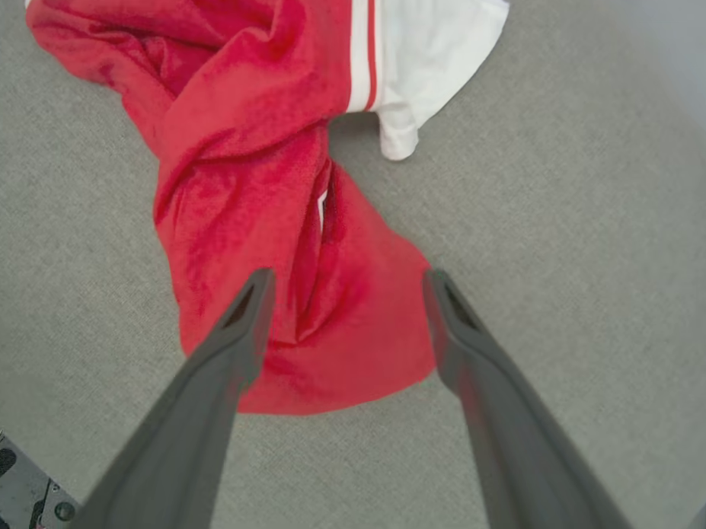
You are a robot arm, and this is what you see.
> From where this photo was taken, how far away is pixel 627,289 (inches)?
Around 10.2 in.
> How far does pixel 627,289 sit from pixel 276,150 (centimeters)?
The distance is about 25.4 cm.
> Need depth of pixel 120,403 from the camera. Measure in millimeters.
Approximately 223 mm.
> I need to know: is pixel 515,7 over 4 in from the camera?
yes
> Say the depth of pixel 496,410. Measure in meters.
About 0.067 m from the camera.
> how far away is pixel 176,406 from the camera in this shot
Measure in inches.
Estimated at 2.5 in.
